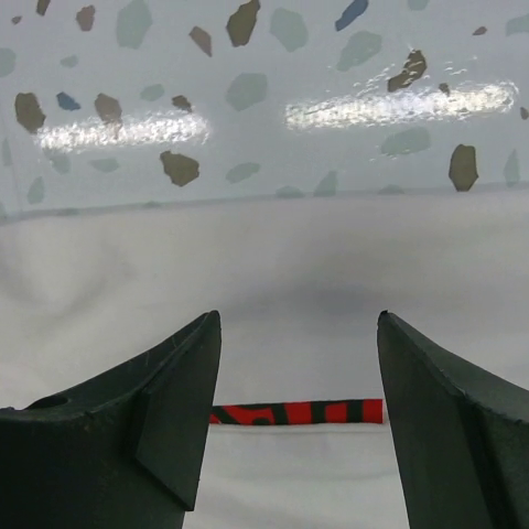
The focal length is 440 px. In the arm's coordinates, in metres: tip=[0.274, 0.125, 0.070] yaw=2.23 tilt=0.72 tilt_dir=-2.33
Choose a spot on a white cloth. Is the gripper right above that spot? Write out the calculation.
White cloth: at (525, 281)
Spot straight below the gripper: (315, 288)
Gap right in the picture ≈ 0.095 m
Gap up in the picture ≈ 0.005 m
Picture right, in the arm's axes = (cos(yaw), sin(yaw)) = (cos(2.23), sin(2.23)) = (-0.612, 0.790)
Picture up, in the arm's axes = (-sin(yaw), cos(yaw)) = (-0.790, -0.612)
Move = gap right · picture right + gap up · picture up = 0.095 · (-0.612, 0.790) + 0.005 · (-0.790, -0.612) = (-0.062, 0.072) m
Target = tip + move = (0.274, 0.125) + (-0.062, 0.072) = (0.212, 0.197) m
Length of the move = √((-0.062)² + 0.072²) = 0.095 m
Lined up (within 0.02 m)? 0.095 ≥ 0.02, so no
